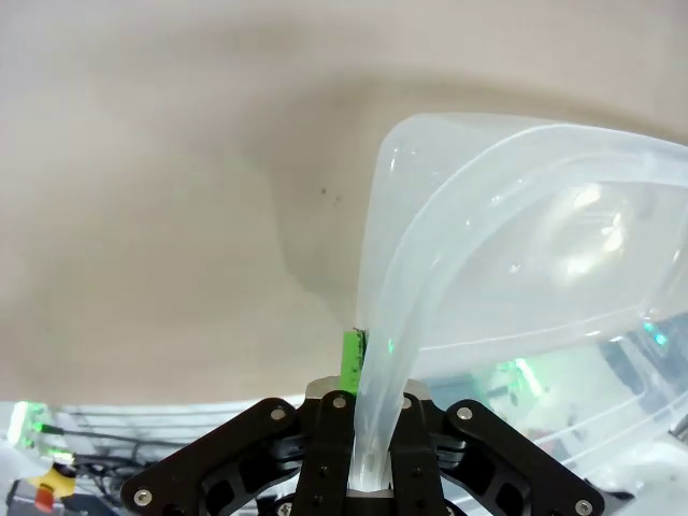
- Can you tell how far pixel (12, 354) is from the camera?
- 19.9 centimeters.
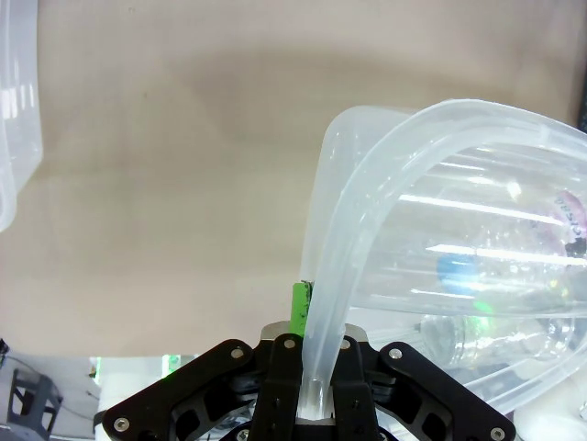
- Can you tell how far pixel (142, 248) is from the camera?
- 32.7 centimeters.
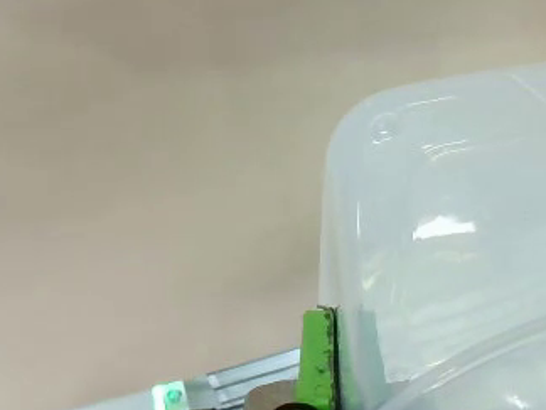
- Can you tell how far pixel (305, 66) is from the camera?
- 32.8 centimeters.
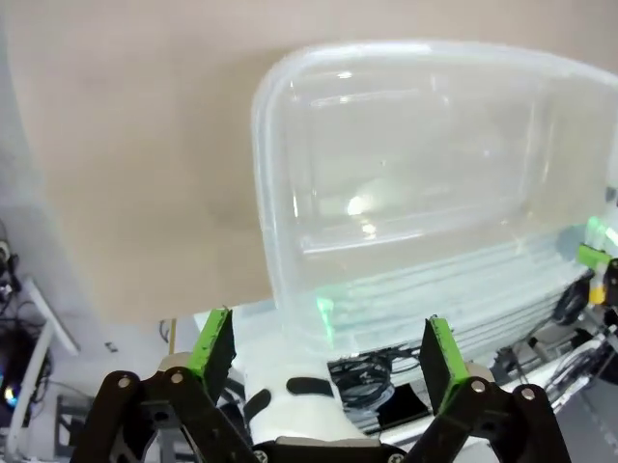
- Can you tell how far pixel (199, 63) is from the camera?
- 22.1 centimeters.
